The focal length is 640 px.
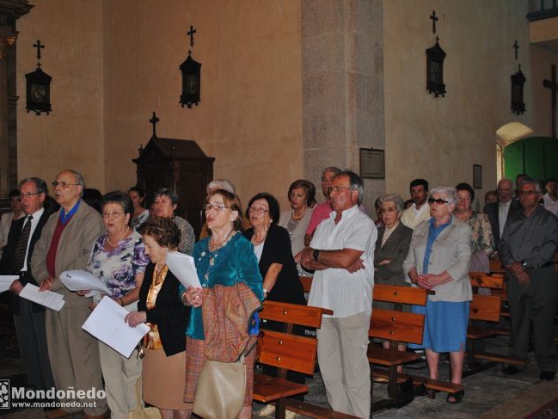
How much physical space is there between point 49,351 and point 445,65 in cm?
741

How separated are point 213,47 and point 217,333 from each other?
715 centimetres

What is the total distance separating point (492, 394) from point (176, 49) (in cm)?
745

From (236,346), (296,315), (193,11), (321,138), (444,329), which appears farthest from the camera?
(193,11)

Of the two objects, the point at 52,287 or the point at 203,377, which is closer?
the point at 203,377

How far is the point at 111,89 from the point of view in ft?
38.7

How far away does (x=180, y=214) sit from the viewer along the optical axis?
9382mm

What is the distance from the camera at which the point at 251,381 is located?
11.1ft

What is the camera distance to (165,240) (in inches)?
136

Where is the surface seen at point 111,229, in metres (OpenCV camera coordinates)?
(-1.06, 0.13, 4.04)

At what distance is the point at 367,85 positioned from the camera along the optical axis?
8.03m

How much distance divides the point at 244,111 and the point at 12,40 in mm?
4563

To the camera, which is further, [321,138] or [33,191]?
[321,138]

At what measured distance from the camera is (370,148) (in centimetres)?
806

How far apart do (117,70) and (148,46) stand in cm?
105

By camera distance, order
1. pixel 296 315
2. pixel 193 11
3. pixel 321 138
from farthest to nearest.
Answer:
pixel 193 11, pixel 321 138, pixel 296 315

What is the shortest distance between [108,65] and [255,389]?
941cm

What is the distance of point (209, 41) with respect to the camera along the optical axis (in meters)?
9.66

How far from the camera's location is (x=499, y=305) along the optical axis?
5089mm

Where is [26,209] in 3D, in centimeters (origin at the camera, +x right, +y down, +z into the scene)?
(-197, 0, 499)

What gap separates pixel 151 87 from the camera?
1079 centimetres

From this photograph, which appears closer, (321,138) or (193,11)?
(321,138)

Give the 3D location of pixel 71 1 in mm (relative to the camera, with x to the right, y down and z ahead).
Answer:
(-3781, -3796, 11665)
